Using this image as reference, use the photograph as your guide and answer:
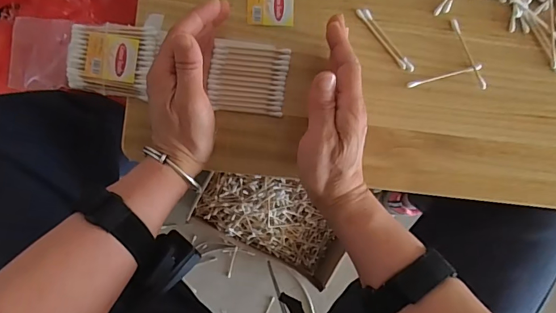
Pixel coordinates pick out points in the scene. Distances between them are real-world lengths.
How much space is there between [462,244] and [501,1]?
269 mm

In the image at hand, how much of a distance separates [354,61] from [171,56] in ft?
0.476

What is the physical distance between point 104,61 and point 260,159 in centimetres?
16.7

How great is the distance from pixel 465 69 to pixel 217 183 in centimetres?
54.9

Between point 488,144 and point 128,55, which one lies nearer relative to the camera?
point 128,55

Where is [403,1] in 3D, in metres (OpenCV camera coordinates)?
(0.119, -0.148, 0.413)

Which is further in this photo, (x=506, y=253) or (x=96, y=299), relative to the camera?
(x=506, y=253)

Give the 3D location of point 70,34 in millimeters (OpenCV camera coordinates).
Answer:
(-187, -109, 370)

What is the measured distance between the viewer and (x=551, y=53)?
426 millimetres

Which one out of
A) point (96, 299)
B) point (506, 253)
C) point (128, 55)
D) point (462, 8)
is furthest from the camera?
point (506, 253)

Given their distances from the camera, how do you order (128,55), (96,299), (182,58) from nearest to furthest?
(96,299)
(182,58)
(128,55)

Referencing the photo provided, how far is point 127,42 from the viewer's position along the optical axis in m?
0.374

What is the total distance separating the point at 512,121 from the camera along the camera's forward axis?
428 millimetres

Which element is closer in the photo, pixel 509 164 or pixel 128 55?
pixel 128 55

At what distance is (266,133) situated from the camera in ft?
1.309

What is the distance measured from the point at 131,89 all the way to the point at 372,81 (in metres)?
0.226

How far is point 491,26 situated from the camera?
0.424 metres

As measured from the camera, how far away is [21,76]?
37.6cm

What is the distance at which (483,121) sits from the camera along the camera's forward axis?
16.71 inches

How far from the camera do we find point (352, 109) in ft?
1.089

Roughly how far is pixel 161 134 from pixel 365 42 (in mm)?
212

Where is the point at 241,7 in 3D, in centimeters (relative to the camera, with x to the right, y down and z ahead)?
(-3.4, -14.0, 39.8)

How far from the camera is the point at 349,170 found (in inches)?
13.19
